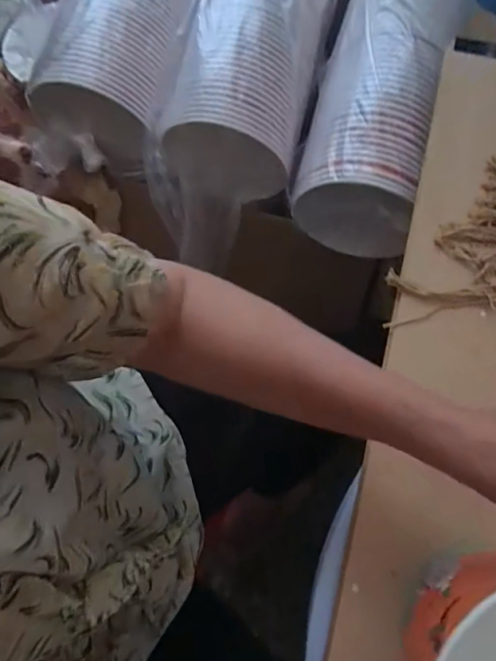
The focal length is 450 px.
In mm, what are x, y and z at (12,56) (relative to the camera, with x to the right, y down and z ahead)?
(-374, -440, 756)

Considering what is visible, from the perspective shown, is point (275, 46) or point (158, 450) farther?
point (275, 46)

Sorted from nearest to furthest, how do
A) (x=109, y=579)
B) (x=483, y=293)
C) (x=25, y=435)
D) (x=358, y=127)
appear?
1. (x=25, y=435)
2. (x=109, y=579)
3. (x=483, y=293)
4. (x=358, y=127)

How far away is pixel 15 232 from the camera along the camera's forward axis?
0.213 m

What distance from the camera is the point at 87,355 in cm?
26.4

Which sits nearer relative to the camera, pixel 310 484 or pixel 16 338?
pixel 16 338

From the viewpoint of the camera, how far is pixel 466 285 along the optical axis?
0.389 meters

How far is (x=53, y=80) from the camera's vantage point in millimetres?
541

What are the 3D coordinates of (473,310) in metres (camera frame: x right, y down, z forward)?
(0.202, -0.018, 0.385)

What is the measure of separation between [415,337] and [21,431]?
0.308 meters

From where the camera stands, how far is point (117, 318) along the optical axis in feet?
0.871

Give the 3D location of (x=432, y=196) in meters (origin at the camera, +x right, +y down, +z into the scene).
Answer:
(0.180, -0.130, 0.419)

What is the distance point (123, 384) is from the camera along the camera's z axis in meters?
0.460

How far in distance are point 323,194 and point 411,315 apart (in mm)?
208

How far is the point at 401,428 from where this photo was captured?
26.1 cm

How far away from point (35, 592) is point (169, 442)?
0.683 feet

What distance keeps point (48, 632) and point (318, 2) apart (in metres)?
0.713

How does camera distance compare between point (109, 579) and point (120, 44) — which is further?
point (120, 44)

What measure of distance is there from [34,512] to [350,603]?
9.75 inches

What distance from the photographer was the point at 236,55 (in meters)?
0.537

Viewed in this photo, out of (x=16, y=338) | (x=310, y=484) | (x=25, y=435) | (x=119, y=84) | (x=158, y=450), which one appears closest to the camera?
(x=16, y=338)

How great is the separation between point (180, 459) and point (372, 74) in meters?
0.475

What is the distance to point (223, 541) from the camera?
32.86 inches
